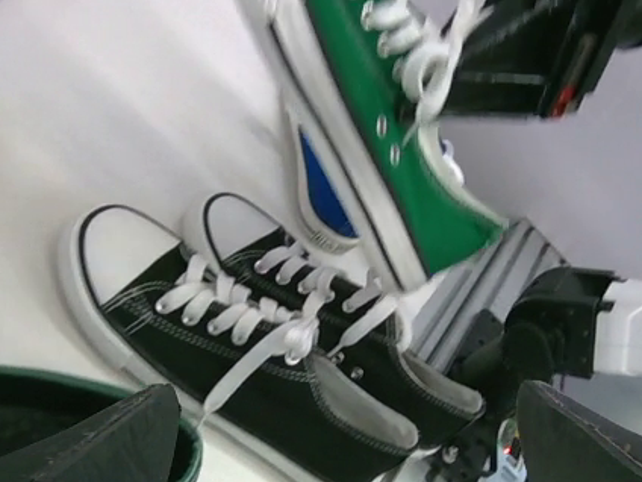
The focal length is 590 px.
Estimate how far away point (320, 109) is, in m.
0.268
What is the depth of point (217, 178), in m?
0.488
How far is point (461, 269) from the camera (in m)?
0.646
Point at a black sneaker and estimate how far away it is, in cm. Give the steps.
Pixel: (173, 322)
Endpoints: (62, 242), (397, 463)
Apparent span = sqrt((397 - 62)^2 + (463 - 242)^2) = 401 px
Real span ≈ 24.3 cm
Distance = focal length * real span / apparent span = 590 * 24.3 / 401 = 35.8 cm
